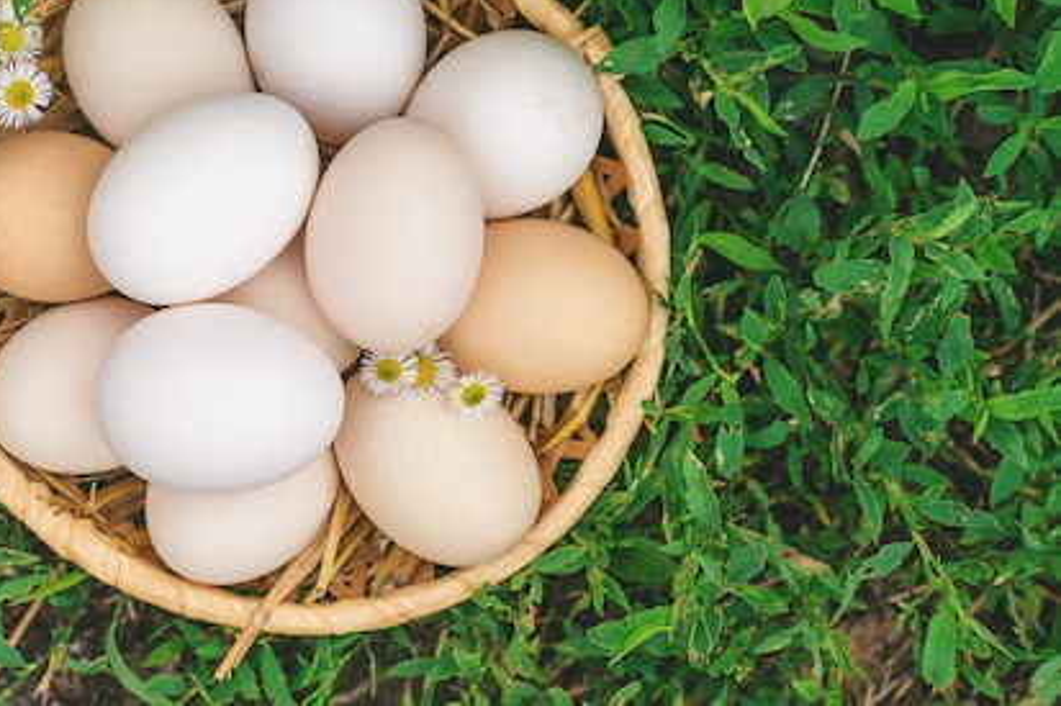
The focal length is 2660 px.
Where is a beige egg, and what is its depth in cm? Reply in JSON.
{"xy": [394, 237], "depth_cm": 61.7}
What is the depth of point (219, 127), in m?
0.620
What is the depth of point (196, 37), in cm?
64.8
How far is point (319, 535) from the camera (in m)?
0.679
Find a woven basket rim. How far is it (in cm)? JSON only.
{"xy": [276, 604], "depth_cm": 66.2}
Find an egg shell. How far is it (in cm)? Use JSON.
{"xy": [217, 399], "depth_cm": 61.7}
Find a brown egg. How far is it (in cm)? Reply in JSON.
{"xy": [551, 309], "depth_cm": 64.3}
